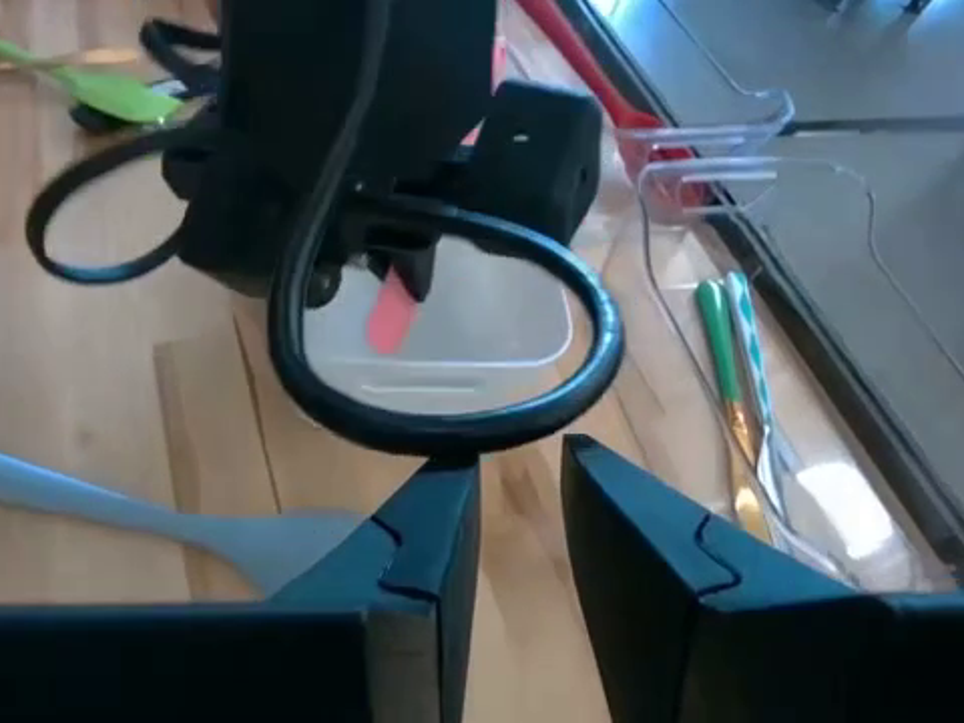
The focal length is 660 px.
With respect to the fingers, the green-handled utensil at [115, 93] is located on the left.
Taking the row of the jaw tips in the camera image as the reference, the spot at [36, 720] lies below it.
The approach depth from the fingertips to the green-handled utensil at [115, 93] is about 35 cm.
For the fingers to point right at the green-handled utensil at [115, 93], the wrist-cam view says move up.
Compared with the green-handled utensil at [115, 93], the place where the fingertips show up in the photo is lower.
